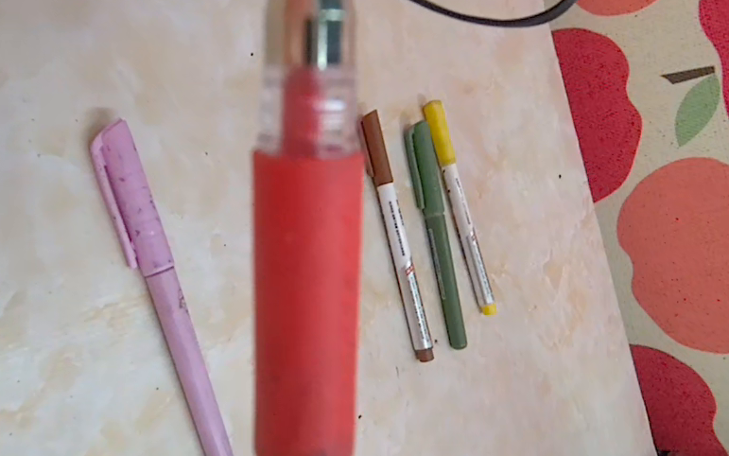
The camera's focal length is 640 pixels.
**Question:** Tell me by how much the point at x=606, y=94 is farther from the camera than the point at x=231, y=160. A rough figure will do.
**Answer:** Roughly 42 centimetres.

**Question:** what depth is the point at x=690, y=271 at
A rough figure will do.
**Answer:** Its depth is about 70 centimetres.

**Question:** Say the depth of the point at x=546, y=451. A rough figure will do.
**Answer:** The camera is 49 centimetres from the point at x=546, y=451.

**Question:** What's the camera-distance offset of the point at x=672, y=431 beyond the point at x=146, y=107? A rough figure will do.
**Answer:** 46 centimetres, approximately.

